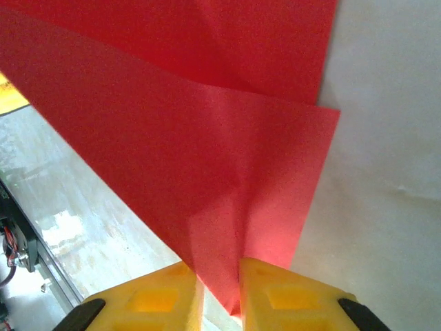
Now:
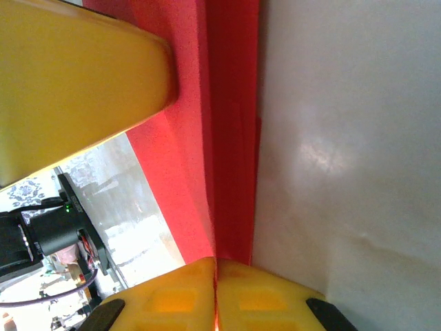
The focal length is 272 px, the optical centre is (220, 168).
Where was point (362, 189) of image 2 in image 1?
[405, 153]
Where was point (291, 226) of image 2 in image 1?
[330, 187]
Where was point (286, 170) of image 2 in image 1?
[337, 140]
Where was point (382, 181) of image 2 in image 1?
[424, 146]
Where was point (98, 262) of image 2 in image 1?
[25, 256]
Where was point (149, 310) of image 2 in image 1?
on the gripper
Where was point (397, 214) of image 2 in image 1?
[432, 170]
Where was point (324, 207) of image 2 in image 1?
[368, 168]
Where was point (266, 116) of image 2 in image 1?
[327, 95]
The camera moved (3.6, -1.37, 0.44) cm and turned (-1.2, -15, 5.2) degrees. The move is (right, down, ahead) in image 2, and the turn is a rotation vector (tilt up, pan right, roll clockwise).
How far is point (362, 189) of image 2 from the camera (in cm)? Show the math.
Same point in image 1: (405, 153)
Lens distortion: small
Corrected for the turn = (405, 153) rotated by (1.2, 15, -5.2) degrees = (533, 117)
Parallax in x = 533 - 362 = 171 px
Pixels from centre = 533 - 220 = 313 px
Depth = (focal length × move right - pixels from centre × move ahead) / parallax = (272 × 3.6 - 313 × 0.44) / 171 = (979.2 - 137.72) / 171 = 841.48 / 171 = 4.9 cm
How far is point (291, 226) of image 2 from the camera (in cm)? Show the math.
Same point in image 1: (330, 187)
Lens distortion: small
Corrected for the turn = (330, 187) rotated by (1.2, 15, -5.2) degrees = (426, 169)
Parallax in x = 426 - 291 = 135 px
Pixels from centre = 426 - 220 = 206 px
Depth = (focal length × move right - pixels from centre × move ahead) / parallax = (272 × 3.6 - 206 × 0.44) / 135 = (979.2 - 90.64) / 135 = 888.56 / 135 = 6.6 cm
